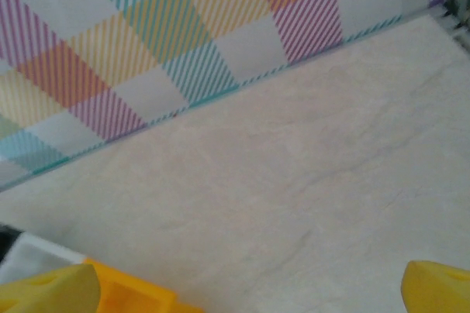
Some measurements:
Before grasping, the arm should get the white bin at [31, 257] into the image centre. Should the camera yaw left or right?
left
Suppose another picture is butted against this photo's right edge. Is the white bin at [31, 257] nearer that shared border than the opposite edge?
no
